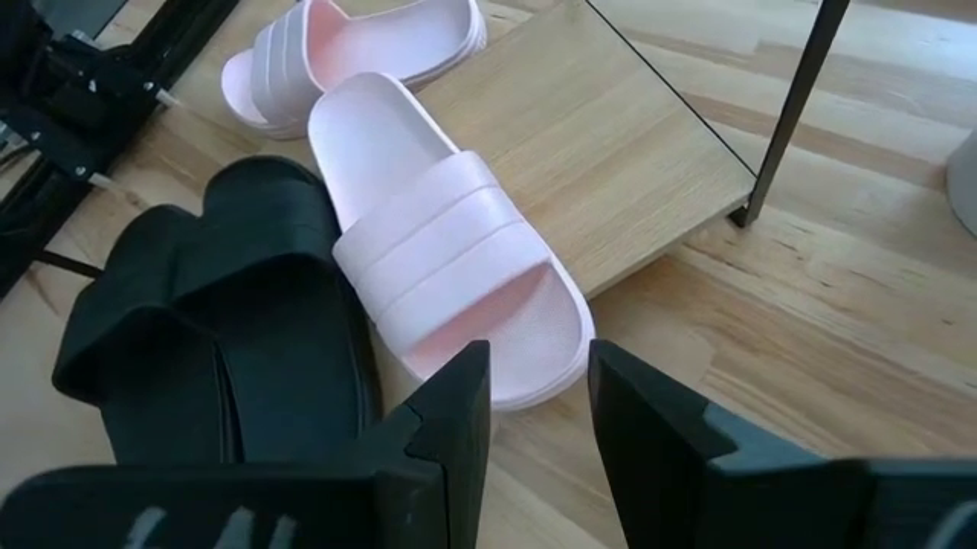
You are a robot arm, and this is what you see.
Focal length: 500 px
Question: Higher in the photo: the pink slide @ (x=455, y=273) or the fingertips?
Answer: The pink slide @ (x=455, y=273)

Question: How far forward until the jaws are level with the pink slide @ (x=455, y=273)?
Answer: About 12.8 cm

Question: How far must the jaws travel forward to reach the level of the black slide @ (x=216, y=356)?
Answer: About 16.2 cm

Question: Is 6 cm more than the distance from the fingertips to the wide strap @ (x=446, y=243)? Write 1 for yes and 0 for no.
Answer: 0

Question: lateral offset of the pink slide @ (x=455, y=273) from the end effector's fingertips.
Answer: Left by 3.1 cm

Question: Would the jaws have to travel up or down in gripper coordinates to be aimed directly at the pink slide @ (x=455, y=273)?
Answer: Down

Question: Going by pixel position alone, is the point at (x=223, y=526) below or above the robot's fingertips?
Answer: Below

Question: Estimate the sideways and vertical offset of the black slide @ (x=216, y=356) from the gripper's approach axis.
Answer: Left by 18.0 cm; down by 9.3 cm

